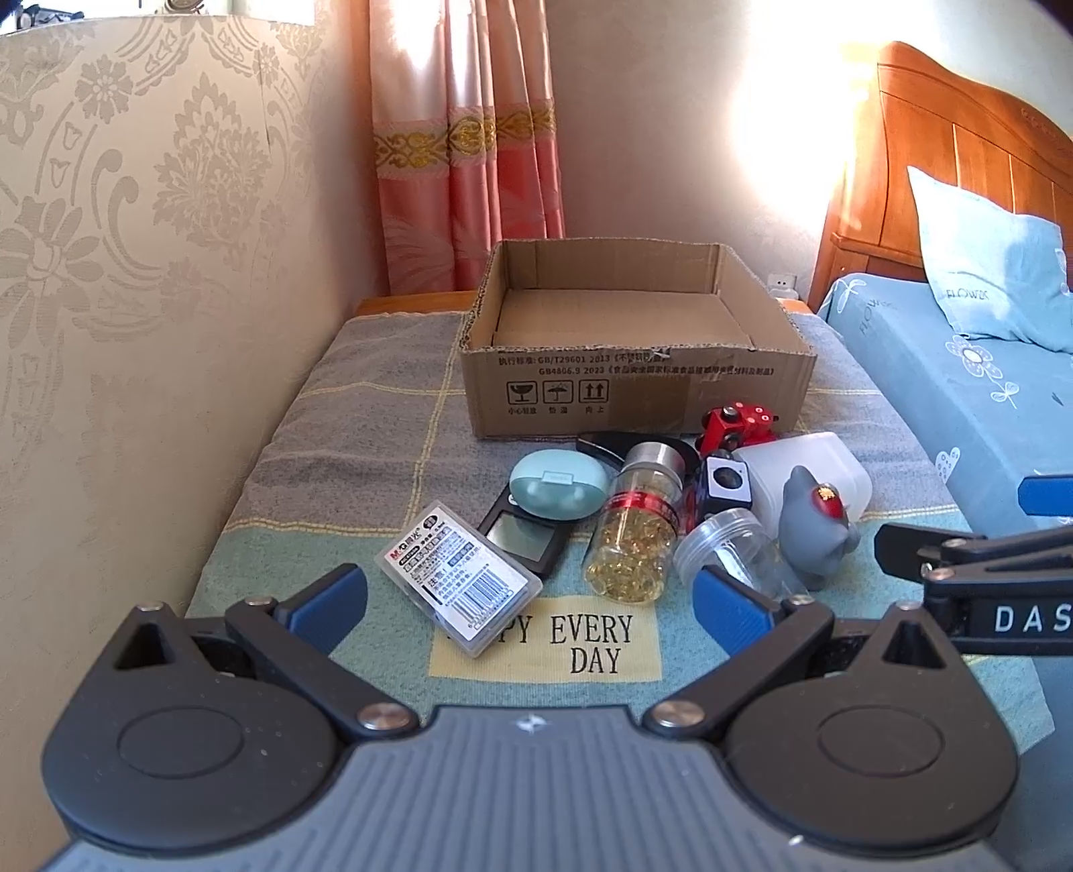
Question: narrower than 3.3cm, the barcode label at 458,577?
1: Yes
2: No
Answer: 2

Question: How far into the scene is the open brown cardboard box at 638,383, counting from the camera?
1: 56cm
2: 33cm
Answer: 2

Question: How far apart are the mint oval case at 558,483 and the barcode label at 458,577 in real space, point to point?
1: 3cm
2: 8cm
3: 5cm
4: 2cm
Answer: 2

